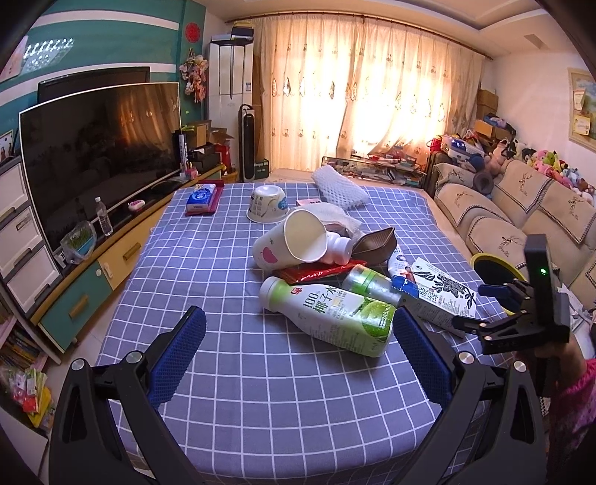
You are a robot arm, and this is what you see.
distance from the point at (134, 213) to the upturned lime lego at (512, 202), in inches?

I'd need a view that shows the upturned lime lego, and this one doesn't.

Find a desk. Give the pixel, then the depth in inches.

(260, 410), 6.7 inches

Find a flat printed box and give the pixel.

(443, 294)

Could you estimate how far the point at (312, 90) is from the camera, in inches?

Depth: 92.6 inches.

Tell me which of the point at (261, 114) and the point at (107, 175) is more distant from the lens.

The point at (261, 114), it's more distant.

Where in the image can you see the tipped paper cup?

(294, 242)

